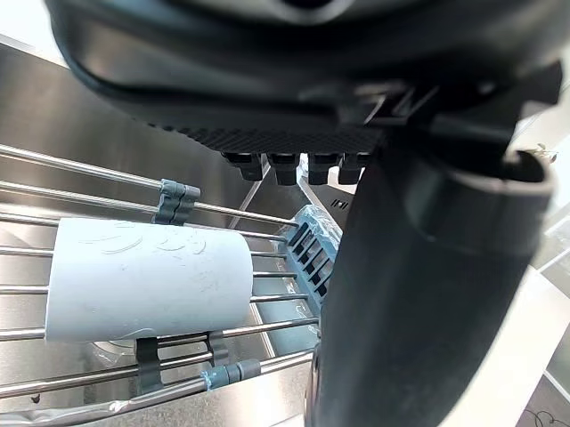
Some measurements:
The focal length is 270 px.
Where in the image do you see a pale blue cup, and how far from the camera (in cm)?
(x=146, y=280), 17 cm
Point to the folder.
Not in the image.
